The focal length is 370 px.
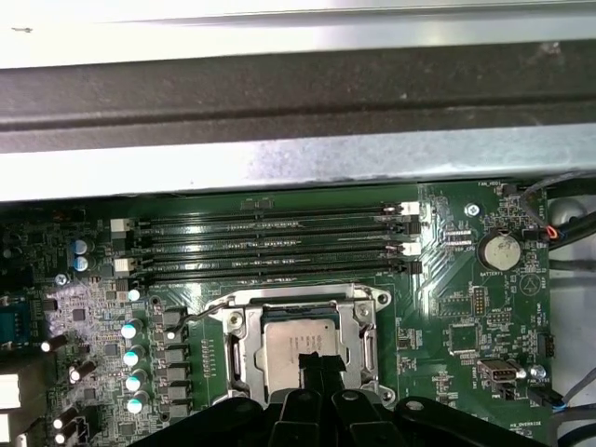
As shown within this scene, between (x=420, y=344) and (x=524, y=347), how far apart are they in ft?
0.20

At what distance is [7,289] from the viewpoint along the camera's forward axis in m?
0.18

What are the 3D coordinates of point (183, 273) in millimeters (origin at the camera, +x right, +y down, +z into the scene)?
(-63, 25, 202)

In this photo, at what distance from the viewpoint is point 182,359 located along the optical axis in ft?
0.65

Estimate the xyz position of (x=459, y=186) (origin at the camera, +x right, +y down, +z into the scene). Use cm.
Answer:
(9.0, -2.3, 20.5)

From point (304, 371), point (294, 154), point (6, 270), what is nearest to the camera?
point (294, 154)

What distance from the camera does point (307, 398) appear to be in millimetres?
109

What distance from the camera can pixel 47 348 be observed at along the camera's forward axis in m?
0.19

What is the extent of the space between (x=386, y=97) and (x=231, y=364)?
0.592ft

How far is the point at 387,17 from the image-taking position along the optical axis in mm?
200

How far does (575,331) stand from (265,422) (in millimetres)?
216

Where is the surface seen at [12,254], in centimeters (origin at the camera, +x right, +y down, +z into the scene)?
(-15.4, 1.4, 19.6)

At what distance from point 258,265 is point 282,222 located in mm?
27

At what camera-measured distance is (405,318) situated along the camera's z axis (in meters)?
0.21

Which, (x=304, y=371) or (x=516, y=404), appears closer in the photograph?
(x=304, y=371)

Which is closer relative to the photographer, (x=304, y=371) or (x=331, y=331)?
(x=304, y=371)

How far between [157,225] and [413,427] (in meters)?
0.16

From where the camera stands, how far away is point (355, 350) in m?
0.20

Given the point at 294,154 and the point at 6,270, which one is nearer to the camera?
the point at 294,154

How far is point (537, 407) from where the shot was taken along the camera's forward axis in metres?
0.21

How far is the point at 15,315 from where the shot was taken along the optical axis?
19.5cm

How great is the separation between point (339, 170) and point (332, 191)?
14.9 cm

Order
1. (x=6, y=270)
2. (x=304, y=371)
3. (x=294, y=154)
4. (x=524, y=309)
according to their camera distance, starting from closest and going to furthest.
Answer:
(x=294, y=154)
(x=304, y=371)
(x=6, y=270)
(x=524, y=309)
